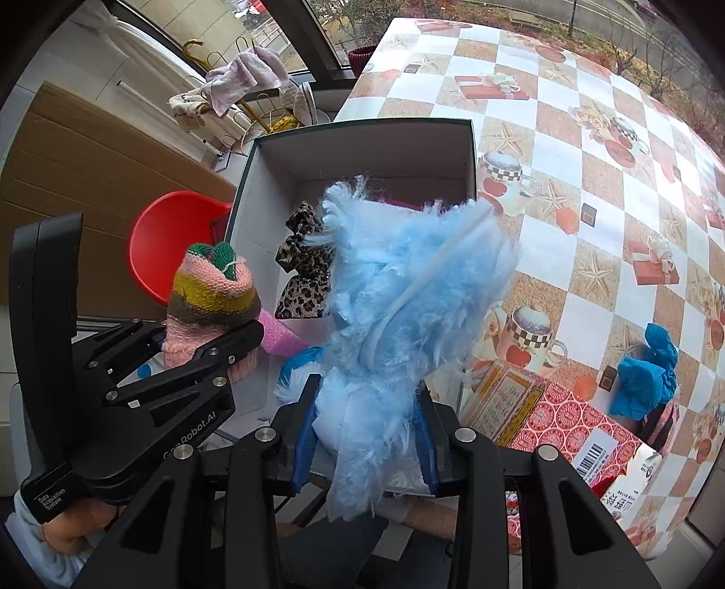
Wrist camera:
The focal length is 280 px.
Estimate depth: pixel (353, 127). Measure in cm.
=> 20.1 cm
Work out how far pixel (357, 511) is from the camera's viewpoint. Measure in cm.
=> 8.8 cm
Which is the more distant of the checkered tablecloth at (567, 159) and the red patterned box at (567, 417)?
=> The checkered tablecloth
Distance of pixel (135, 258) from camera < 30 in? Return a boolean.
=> True
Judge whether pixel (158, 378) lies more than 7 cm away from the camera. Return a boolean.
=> True
